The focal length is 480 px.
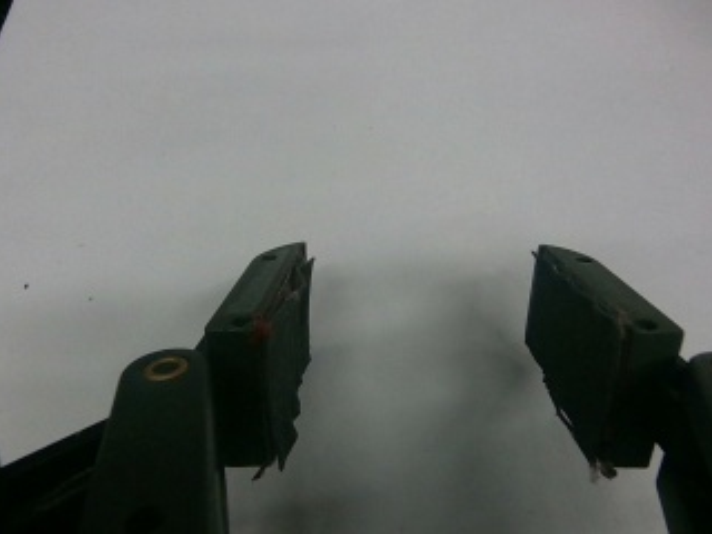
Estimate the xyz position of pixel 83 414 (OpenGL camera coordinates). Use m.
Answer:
(-0.059, -0.032, -0.106)

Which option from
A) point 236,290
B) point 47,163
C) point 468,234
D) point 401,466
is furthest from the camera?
point 47,163

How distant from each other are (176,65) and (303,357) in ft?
0.418

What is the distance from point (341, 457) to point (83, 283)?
0.259ft

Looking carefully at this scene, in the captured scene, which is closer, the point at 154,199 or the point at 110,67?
the point at 154,199

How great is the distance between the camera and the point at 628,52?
6.99 inches

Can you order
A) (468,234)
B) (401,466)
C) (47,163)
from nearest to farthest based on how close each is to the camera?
1. (401,466)
2. (468,234)
3. (47,163)

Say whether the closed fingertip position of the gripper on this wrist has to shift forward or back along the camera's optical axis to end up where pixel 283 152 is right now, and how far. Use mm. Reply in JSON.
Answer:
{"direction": "forward", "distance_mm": 38}

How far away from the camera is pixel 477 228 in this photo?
0.417 feet

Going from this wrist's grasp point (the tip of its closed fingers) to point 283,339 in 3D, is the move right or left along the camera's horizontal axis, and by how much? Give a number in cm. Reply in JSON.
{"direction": "left", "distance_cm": 2.6}

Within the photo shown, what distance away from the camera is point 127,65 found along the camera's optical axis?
0.566ft

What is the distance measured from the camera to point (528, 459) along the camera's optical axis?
10.2cm

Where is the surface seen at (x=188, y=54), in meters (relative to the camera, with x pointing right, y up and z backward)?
(-0.060, 0.076, -0.175)

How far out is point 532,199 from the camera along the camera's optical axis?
13.6cm

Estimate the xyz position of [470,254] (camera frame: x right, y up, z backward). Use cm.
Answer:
(3.0, 0.3, -12.3)

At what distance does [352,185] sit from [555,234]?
0.059 m

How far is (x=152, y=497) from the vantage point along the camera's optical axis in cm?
4.7

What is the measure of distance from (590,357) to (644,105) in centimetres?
12.6

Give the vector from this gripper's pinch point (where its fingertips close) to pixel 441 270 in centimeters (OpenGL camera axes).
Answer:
(0.9, 0.7, -1.6)

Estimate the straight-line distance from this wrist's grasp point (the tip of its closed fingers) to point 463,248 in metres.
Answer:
0.022

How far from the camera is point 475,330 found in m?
0.119

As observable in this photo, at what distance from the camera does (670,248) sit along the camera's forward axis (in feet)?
0.397

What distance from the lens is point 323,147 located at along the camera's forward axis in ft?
0.498

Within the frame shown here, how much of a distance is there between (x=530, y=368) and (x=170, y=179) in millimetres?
113

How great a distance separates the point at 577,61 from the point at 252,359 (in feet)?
0.552

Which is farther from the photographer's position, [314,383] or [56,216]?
[56,216]

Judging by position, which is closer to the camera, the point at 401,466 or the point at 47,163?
the point at 401,466
